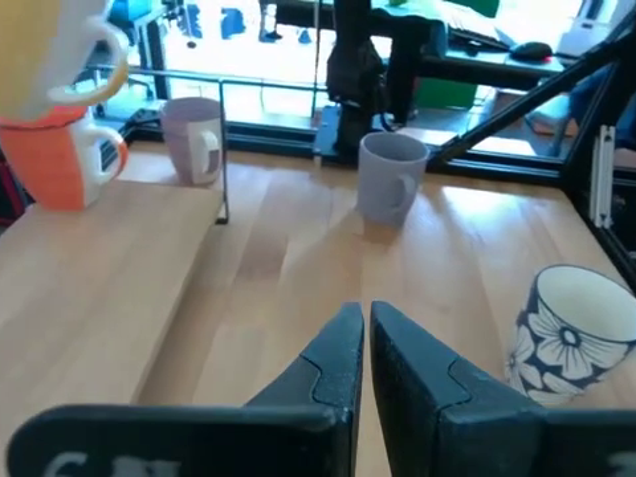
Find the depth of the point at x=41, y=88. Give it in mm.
296 mm.
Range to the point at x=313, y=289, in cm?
47.0 cm.
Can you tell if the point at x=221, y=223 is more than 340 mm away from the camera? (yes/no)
Yes.
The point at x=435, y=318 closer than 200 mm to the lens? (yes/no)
No.
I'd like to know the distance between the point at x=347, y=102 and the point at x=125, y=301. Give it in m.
0.448 m.
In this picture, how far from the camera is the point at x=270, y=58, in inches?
119.1 in.
